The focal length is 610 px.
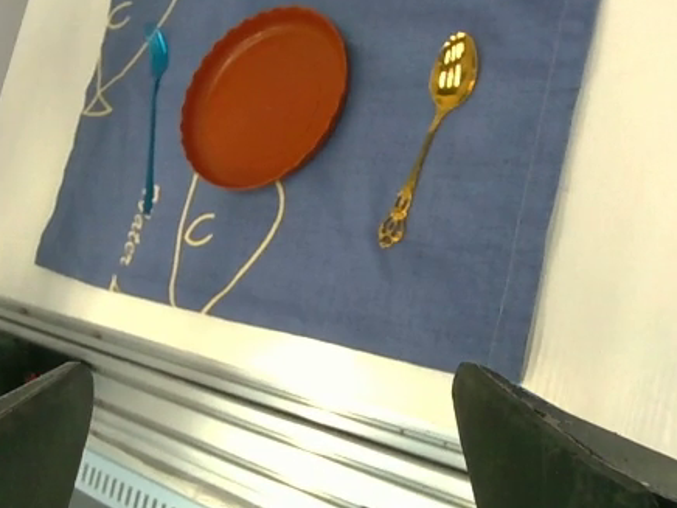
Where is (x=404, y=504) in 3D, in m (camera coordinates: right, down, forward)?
(0.045, 0.171, 0.412)

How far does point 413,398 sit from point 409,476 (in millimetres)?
53

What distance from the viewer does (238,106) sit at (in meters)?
0.571

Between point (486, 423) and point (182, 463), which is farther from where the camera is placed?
point (182, 463)

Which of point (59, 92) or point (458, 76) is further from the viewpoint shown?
point (59, 92)

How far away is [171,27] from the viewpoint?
653mm

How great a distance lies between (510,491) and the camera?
115 mm

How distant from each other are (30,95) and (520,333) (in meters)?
0.687

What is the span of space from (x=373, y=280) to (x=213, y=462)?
203 millimetres

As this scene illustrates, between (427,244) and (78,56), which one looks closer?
(427,244)

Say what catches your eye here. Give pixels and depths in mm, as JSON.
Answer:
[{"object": "cloth", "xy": [496, 219], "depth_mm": 429}]

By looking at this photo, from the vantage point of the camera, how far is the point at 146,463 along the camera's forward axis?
0.524 meters

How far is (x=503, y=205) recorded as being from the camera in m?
0.429

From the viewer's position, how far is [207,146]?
0.572 meters

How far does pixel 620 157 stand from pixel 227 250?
31.4cm

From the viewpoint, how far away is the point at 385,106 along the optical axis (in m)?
0.496

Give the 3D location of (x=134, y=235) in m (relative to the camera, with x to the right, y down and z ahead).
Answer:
(-0.207, -0.019, 0.604)

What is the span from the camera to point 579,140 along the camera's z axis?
0.419 meters
